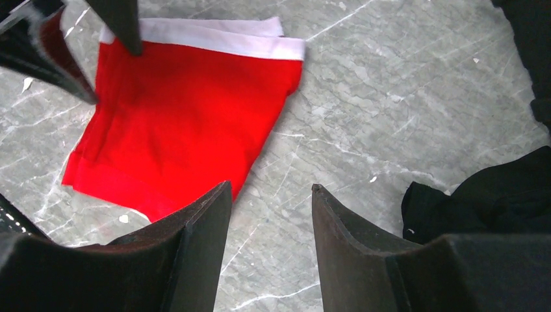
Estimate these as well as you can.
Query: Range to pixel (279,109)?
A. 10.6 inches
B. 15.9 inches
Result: A
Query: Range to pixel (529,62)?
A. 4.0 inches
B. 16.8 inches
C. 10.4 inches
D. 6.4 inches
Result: C
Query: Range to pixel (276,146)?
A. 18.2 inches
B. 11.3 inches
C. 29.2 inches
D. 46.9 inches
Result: B
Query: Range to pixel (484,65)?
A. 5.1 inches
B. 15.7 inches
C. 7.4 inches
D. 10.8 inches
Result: D
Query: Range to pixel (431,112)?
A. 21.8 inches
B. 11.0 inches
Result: B
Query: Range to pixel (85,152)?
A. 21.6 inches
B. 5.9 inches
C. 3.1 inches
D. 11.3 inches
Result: D
